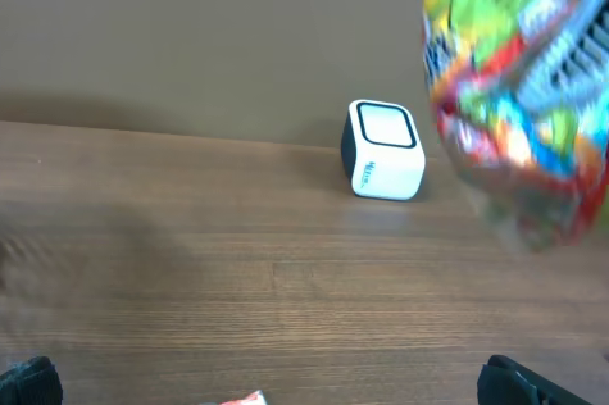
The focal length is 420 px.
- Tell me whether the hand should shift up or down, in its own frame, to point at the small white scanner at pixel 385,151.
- down
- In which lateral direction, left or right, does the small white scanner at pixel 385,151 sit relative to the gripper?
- right
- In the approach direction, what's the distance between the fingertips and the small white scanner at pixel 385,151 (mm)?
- ~425 mm
